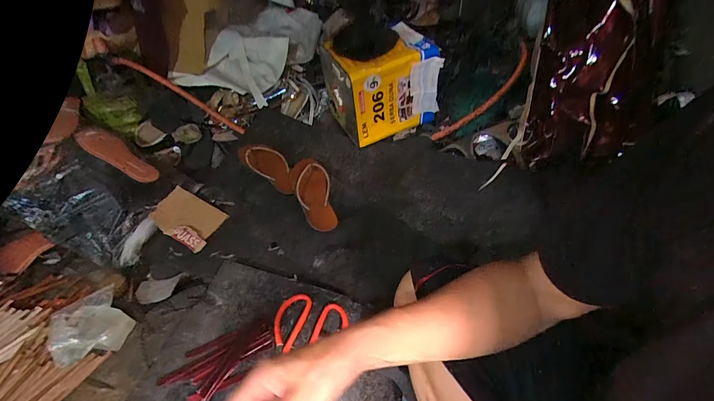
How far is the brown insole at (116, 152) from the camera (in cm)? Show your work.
Endpoints: (77, 131), (158, 179)
Actual size ≈ 23.6 cm
Size in the image = √((158 - 77)² + (179 - 131)²) = 94 px
Focal length ≈ 330 px
Depth = focal length × actual size / size in the image = 330 × 23.6 / 94 = 82.9 cm
